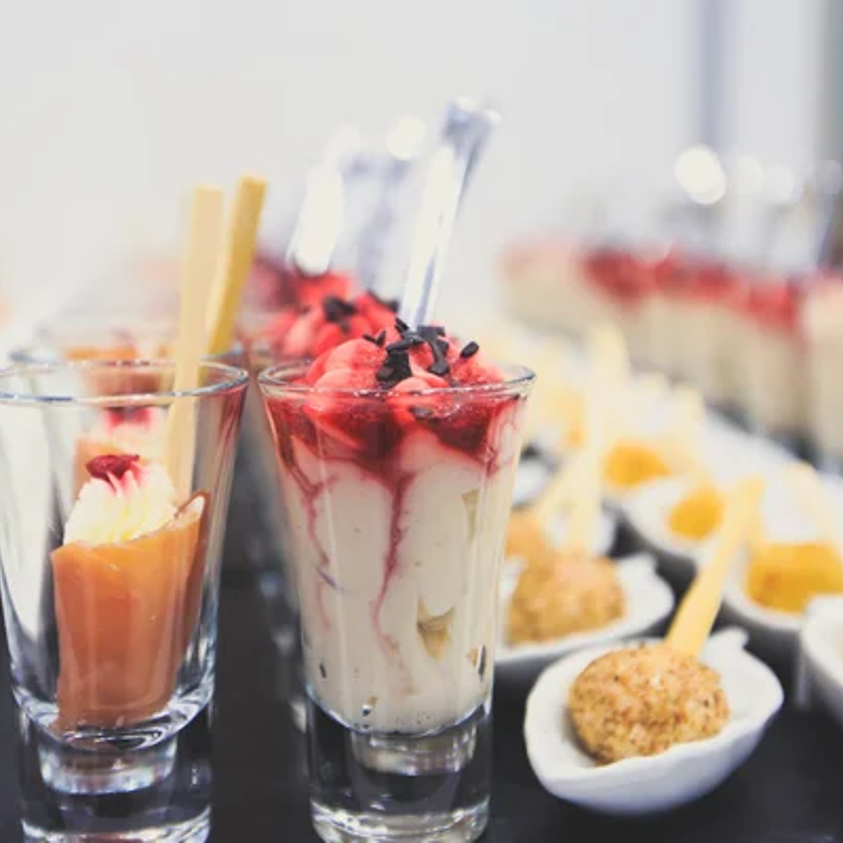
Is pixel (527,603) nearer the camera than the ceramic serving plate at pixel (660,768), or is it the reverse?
the ceramic serving plate at pixel (660,768)

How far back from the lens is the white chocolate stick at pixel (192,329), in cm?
about 39.1 cm

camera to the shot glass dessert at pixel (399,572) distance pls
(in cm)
about 37.2 cm

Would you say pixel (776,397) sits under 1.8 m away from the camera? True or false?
true

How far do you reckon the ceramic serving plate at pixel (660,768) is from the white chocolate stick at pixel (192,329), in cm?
about 13.1 cm

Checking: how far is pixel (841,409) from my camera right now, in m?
about 0.719 m

